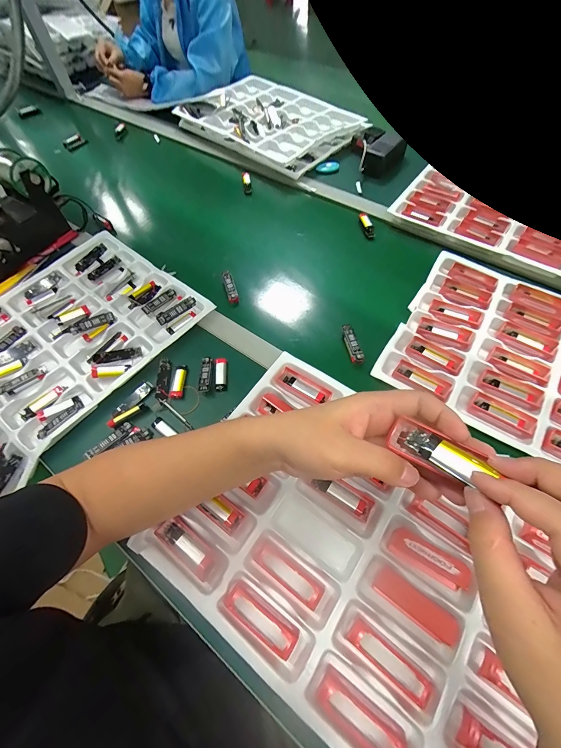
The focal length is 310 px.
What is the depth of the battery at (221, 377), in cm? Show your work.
Edges: (221, 358), (221, 391)
Real size ~ 5.2 cm
Size in the image = 391 - 358 = 33 px
Distance = focal length * real size / size in the image = 310 * 5.2 / 33 = 48.8 cm
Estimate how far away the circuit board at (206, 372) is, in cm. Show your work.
Edges: (207, 357), (204, 393)
Real size ~ 5.6 cm
Size in the image = sqrt((207 - 204)**2 + (393 - 357)**2) = 36 px
Distance = focal length * real size / size in the image = 310 * 5.6 / 36 = 48.2 cm
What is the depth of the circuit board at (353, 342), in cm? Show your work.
Edges: (344, 325), (360, 365)
Real size ~ 7.0 cm
Size in the image = sqrt((360 - 344)**2 + (365 - 325)**2) = 43 px
Distance = focal length * real size / size in the image = 310 * 7.0 / 43 = 50.5 cm
